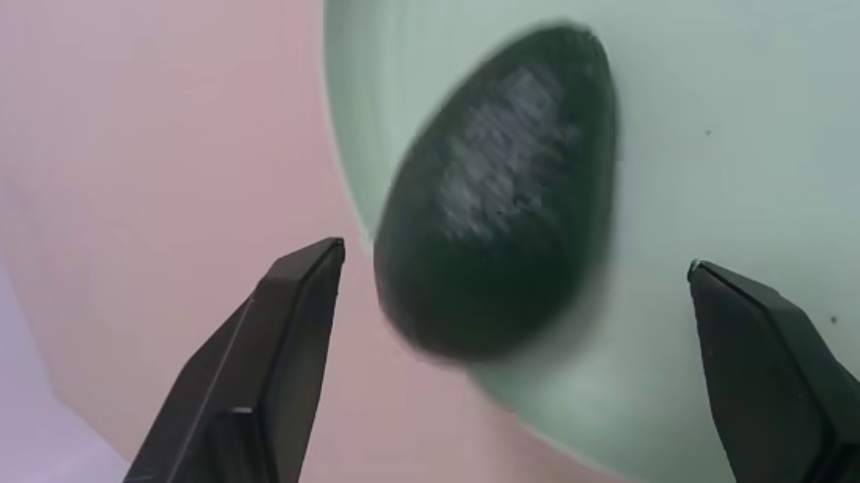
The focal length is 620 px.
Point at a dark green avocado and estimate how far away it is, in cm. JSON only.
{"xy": [499, 206], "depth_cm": 13.5}
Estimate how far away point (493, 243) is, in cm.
13.7
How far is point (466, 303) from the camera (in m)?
0.149
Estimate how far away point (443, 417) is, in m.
0.257
